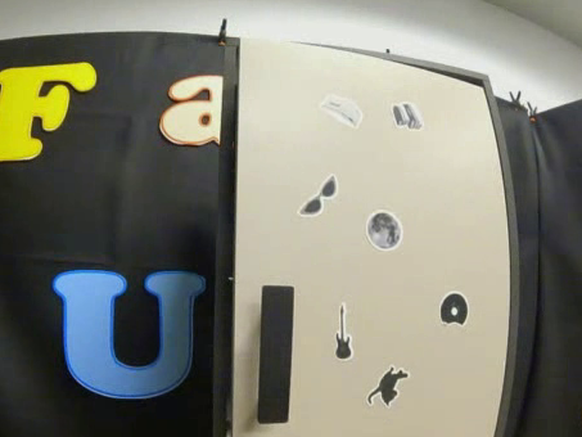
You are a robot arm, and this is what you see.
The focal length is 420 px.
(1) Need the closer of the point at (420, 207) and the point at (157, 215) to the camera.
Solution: The point at (420, 207)
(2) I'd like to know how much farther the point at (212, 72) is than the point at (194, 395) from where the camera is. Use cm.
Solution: Around 23.0 centimeters
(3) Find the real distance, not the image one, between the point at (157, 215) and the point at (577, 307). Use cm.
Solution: Around 119.5 centimeters
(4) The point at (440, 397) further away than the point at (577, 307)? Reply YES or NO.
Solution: NO
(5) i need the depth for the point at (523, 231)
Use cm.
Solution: Around 110.7 centimeters
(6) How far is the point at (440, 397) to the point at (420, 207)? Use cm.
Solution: Around 25.1 centimeters
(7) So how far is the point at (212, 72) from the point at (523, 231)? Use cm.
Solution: Around 100.6 centimeters
